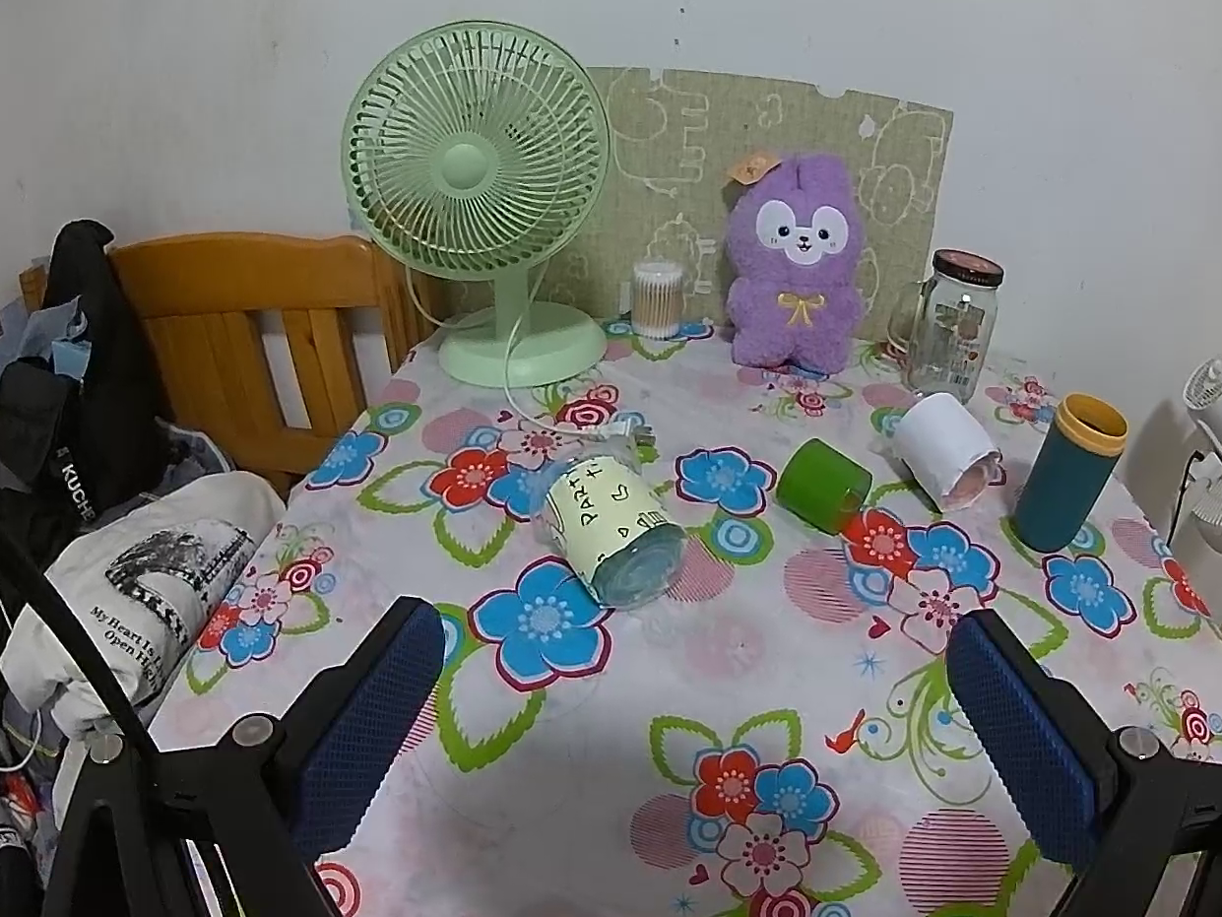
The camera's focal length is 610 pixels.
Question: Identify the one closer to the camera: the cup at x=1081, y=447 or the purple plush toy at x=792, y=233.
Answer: I'd say the cup.

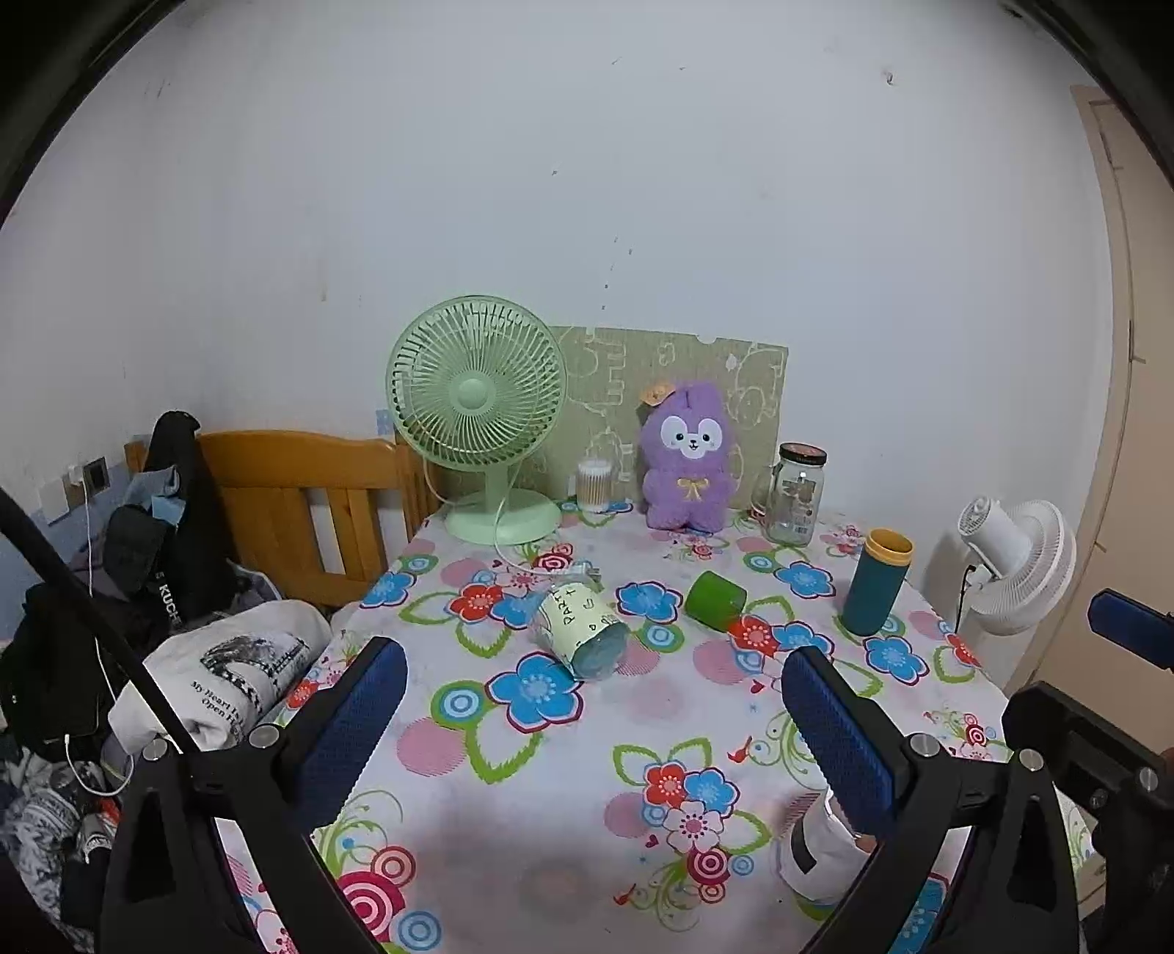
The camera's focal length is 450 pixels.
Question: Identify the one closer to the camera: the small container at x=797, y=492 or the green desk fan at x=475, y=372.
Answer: I'd say the green desk fan.

